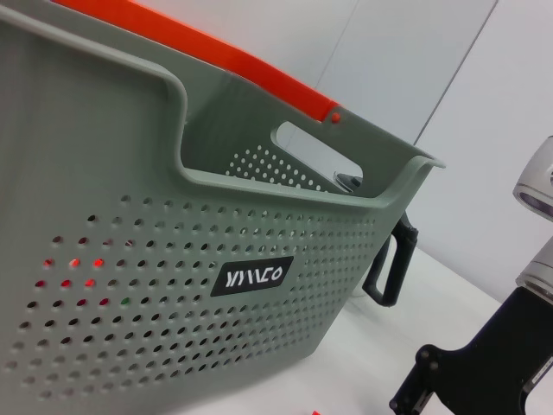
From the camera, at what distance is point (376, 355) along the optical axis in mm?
509

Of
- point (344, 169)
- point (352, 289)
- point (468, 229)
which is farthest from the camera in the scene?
point (468, 229)

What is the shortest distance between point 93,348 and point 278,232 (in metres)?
0.108

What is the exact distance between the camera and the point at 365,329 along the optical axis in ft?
1.800

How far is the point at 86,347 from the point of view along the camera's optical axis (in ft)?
0.780

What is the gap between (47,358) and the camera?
0.227 metres

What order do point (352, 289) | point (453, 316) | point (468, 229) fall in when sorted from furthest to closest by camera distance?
point (468, 229)
point (453, 316)
point (352, 289)

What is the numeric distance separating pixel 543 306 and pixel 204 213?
196 mm

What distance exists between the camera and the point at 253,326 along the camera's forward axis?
321mm

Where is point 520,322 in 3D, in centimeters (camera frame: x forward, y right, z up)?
(30.0, 14.1, -6.3)

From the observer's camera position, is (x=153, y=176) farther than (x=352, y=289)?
No

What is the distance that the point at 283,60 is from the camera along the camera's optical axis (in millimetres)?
598

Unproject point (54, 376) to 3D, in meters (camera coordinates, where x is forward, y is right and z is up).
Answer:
(0.235, -0.096, -0.073)

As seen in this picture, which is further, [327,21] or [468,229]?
[468,229]

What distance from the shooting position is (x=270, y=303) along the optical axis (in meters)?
0.321

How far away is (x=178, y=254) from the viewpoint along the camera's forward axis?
243mm

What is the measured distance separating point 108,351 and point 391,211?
0.218 meters

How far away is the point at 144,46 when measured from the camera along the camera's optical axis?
453 millimetres

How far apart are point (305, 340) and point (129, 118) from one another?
0.260 m

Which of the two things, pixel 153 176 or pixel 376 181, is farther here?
pixel 376 181

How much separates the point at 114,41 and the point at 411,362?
1.335 ft

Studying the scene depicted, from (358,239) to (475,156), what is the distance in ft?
2.101

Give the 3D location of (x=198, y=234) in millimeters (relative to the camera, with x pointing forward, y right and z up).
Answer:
(244, -34, -11)
